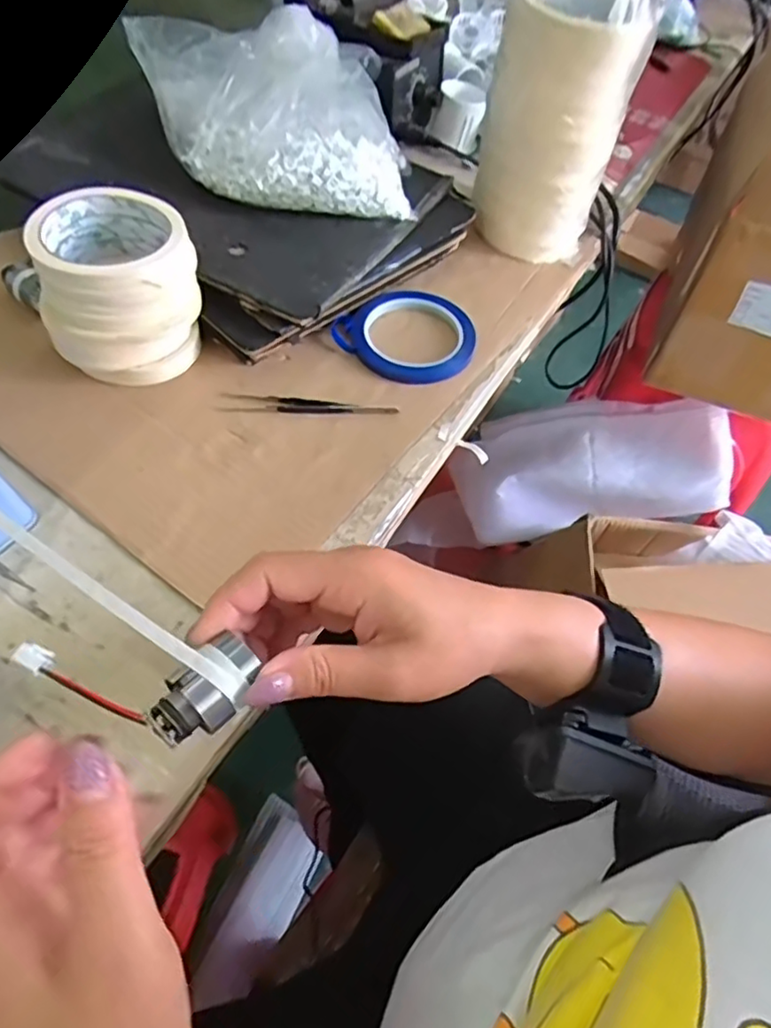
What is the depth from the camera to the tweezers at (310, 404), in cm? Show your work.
Opposite edges: (224, 398), (398, 411)
Real span parallel to the image plane ≈ 13.2 cm
Span in pixels = √((398 − 224)² + (411 − 398)²) = 174 px
Focal length ≈ 610 px
Distance = focal length × real span / span in pixels = 610 × 13.2 / 174 = 46.3 cm
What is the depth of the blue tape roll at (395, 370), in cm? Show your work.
Opposite edges: (332, 324), (474, 351)
Real span parallel to the image plane ≈ 12.0 cm
Span in pixels = √((474 − 332)² + (351 − 324)²) = 145 px
Distance = focal length × real span / span in pixels = 610 × 12.0 / 145 = 50.5 cm
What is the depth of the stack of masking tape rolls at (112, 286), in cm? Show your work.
Opposite edges: (112, 186), (112, 383)
Real span parallel to the image plane ≈ 14.2 cm
Span in pixels = 383 − 186 = 197 px
Distance = focal length × real span / span in pixels = 610 × 14.2 / 197 = 44.0 cm
